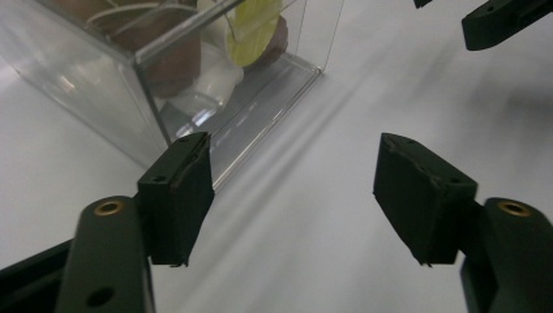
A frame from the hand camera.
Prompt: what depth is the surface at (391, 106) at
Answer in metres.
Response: 0.229 m

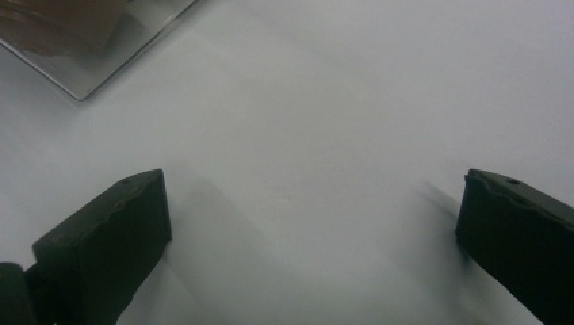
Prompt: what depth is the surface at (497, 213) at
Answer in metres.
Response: 0.070 m

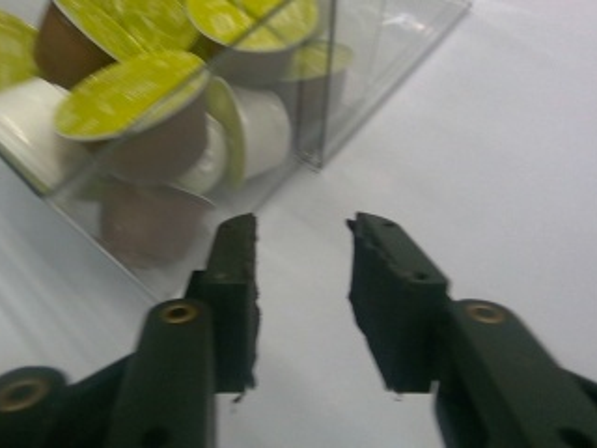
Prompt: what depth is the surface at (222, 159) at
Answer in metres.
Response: 0.185 m

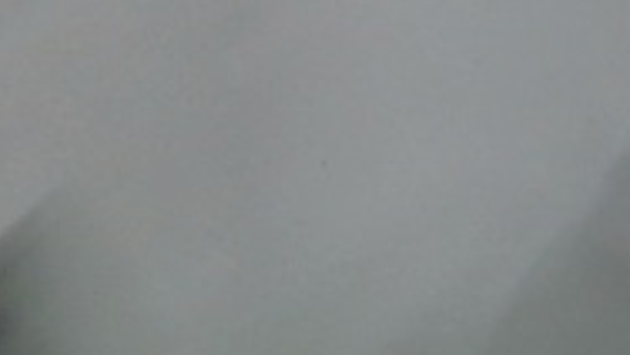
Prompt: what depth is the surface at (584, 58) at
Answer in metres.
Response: 0.117 m

